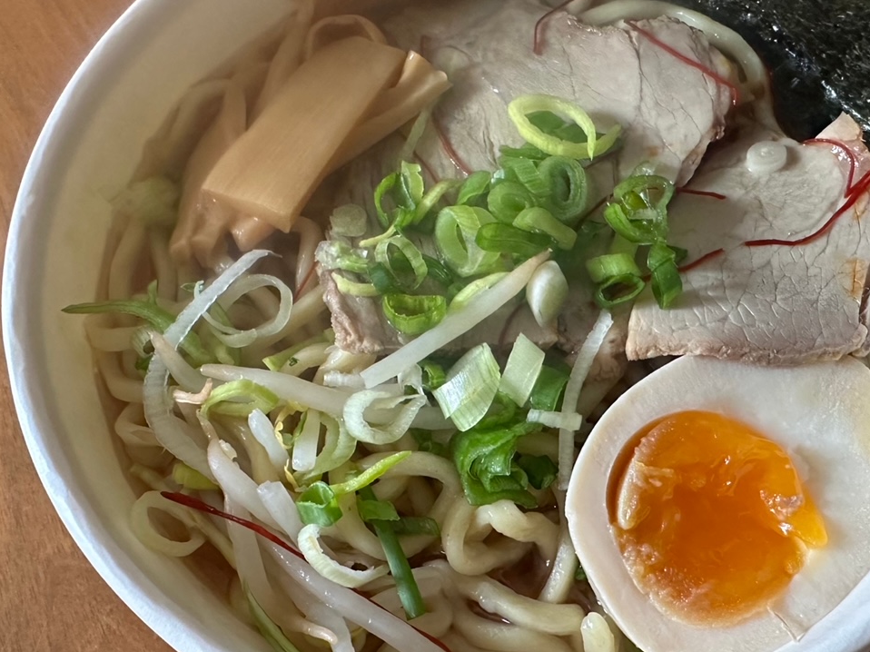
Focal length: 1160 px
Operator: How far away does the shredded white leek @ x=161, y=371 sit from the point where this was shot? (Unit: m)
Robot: 0.183
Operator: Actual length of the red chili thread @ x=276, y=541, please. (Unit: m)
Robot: 0.051
